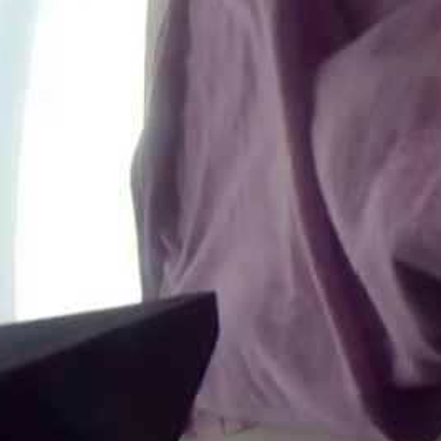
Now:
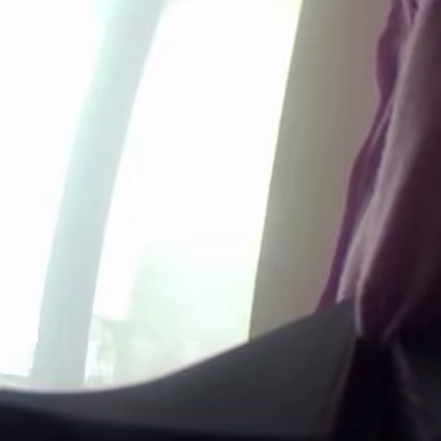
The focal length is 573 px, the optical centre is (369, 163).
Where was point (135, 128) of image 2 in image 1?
[9, 209]
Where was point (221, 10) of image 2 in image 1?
[79, 60]
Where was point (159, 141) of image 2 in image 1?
[39, 218]
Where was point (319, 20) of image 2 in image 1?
[155, 34]
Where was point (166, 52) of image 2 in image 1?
[28, 118]
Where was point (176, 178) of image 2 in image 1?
[65, 254]
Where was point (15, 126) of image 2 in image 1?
out of view
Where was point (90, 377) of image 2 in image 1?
out of view
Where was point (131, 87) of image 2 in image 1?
out of view
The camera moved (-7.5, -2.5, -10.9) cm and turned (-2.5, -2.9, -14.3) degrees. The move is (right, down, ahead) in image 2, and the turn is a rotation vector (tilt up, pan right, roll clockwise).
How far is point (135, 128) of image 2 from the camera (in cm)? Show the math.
In image 1: (9, 209)
Lens distortion: too large to triangulate
Estimated depth ~ 66.4 cm
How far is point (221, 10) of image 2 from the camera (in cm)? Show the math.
In image 1: (79, 60)
Lens distortion: too large to triangulate
Estimated depth ~ 75.0 cm
